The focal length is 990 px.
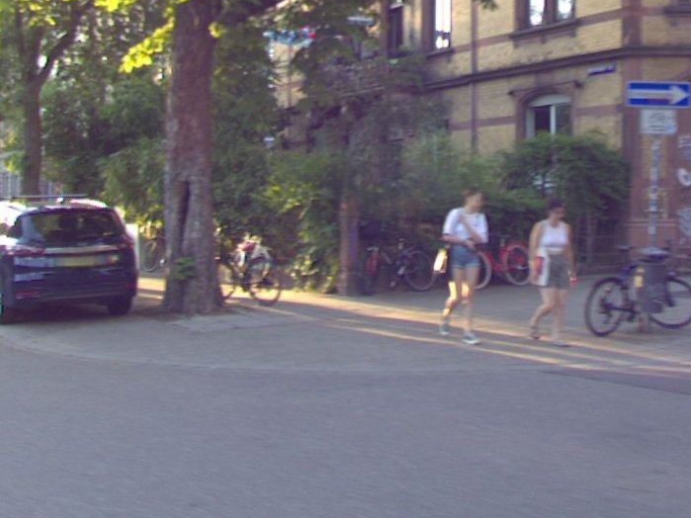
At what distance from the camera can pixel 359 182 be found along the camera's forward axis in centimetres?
1702

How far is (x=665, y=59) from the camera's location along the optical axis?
19.5 metres

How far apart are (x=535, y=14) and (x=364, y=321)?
12.5m

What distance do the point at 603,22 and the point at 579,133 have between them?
2341 mm

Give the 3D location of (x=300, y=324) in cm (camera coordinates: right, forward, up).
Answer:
(-57, 1308, -83)

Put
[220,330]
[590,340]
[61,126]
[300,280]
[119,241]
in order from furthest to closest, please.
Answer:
[61,126] > [300,280] > [119,241] > [220,330] > [590,340]

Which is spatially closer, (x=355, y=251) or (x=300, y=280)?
(x=355, y=251)

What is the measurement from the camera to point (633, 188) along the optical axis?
19701mm

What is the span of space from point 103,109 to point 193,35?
38.6 feet

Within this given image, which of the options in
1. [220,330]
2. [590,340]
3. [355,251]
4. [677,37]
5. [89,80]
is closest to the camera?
[590,340]

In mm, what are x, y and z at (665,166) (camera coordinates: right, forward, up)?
(6529, 19612, 1817)

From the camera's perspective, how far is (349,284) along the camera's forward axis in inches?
631

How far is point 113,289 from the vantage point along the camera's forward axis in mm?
13841

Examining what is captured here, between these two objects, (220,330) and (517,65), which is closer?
(220,330)

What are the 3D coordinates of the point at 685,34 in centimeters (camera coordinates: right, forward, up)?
(696, 1947, 445)

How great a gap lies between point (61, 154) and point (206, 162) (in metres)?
14.6

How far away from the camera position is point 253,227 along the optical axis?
19.8m

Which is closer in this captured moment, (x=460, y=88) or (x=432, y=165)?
(x=432, y=165)

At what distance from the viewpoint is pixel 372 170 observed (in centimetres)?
1727

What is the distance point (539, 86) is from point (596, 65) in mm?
1779

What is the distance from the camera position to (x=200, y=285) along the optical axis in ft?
46.7

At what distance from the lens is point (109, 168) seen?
24.8 m

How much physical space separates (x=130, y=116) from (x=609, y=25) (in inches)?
503
